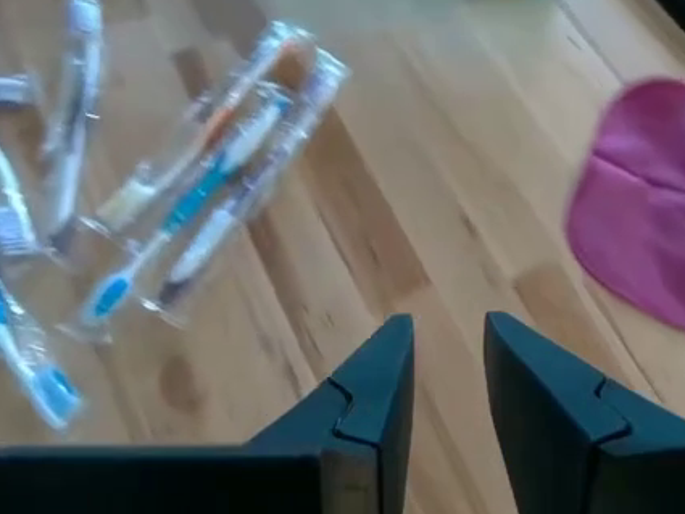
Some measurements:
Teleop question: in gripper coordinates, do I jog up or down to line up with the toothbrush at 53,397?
down
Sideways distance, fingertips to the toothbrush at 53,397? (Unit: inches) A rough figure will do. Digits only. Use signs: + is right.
-7
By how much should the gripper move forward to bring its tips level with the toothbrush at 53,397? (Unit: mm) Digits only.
113
